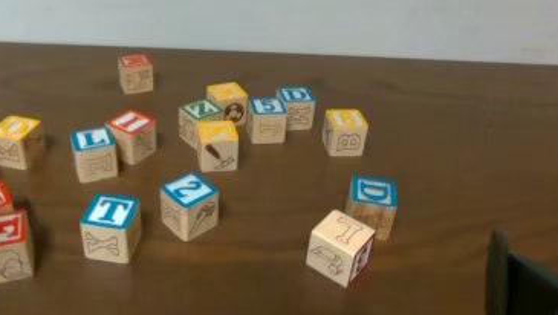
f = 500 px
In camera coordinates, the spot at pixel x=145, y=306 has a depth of twenty-nine centimetres.
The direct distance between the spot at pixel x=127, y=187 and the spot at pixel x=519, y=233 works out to twenty-nine centimetres.
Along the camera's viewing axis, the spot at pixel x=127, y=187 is thirty-eight centimetres out.
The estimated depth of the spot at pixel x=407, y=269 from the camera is thirty-four centimetres.
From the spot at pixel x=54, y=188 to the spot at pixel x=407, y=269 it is twenty-six centimetres.
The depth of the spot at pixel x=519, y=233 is thirty-nine centimetres.
